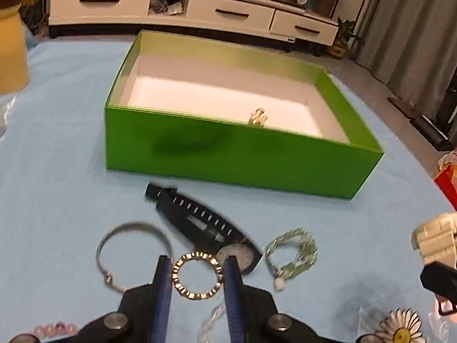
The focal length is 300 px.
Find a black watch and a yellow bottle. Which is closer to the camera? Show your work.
Black watch: pixel (201, 222), depth ≈ 23.2 cm
Yellow bottle: pixel (1, 42), depth ≈ 29.7 cm
Depths: 23.2 < 29.7
Closer: black watch
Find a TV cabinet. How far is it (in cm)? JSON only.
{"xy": [191, 7], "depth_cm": 164.3}
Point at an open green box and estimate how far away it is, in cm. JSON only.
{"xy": [236, 153], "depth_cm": 26.9}
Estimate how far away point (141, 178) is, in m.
0.28
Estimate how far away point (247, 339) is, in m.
0.07
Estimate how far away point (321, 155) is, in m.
0.27
